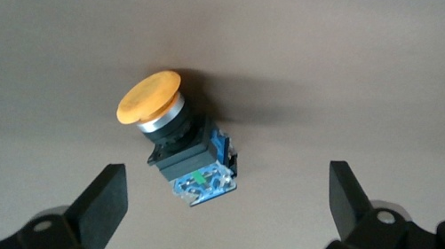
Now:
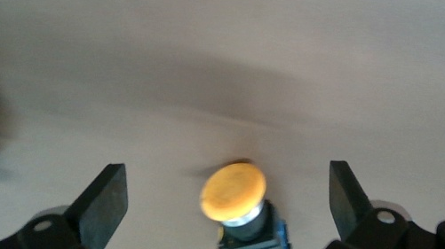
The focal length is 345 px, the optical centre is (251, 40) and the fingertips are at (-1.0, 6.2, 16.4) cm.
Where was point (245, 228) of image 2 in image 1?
[164, 132]
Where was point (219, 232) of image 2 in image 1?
[150, 148]
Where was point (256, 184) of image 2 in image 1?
[167, 84]
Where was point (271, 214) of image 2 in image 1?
[201, 122]
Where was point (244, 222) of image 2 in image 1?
[161, 126]
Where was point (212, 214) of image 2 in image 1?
[123, 118]
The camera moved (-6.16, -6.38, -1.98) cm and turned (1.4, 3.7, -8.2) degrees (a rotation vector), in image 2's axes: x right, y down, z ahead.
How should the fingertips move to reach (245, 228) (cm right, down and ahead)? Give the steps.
Match in image 1: (164, 132)
Lens distortion: small
Without the rotation = (164, 132) rotated by (-1.4, -3.7, 8.2) degrees = (126, 128)
Shift in x = 126 - 245 = -119 px
Pixels from centre = 126 - 251 = -125 px
Depth = (focal length × move right - pixels from centre × move ahead) / shift = (345 × (-6.16) - (-125) × (-1.98)) / (-119) = (-2125.2 - 247.5) / (-119) = -2372.7 / (-119) = 19.9 cm
Right of the camera = (x - centre x) × depth / focal length = (245 - 251) × 19.9 / 345 = -0.3 cm
Down from the camera = (y - centre y) × depth / focal length = (228 - 40) × 19.9 / 345 = 10.8 cm
From the fingertips = (right, down, depth) - fingertips = (-0.3, 10.8, 19.9) - (-1.0, 6.2, 16.4) = (0.7, 4.6, 3.5) cm
If I closed now, would that point be between the fingertips? no
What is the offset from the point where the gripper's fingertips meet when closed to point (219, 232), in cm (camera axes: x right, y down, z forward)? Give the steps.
Match in image 1: (150, 148)
Lens distortion: small
Without the rotation = (150, 148) rotated by (-1.4, -3.7, 8.2) degrees = (109, 142)
Shift in x = 109 - 219 = -110 px
Pixels from centre = 109 - 251 = -142 px
Depth = (focal length × move right - pixels from centre × move ahead) / shift = (345 × (-6.16) - (-142) × (-1.98)) / (-110) = (-2125.2 - 281.16) / (-110) = -2406.36 / (-110) = 21.9 cm
Right of the camera ≈ -2.0 cm
Down from the camera ≈ 12.4 cm
From the fingertips = (right, down, depth) - fingertips = (-2.0, 12.4, 21.9) - (-1.0, 6.2, 16.4) = (-1.0, 6.2, 5.5) cm
If I closed now, would that point be between the fingertips? no
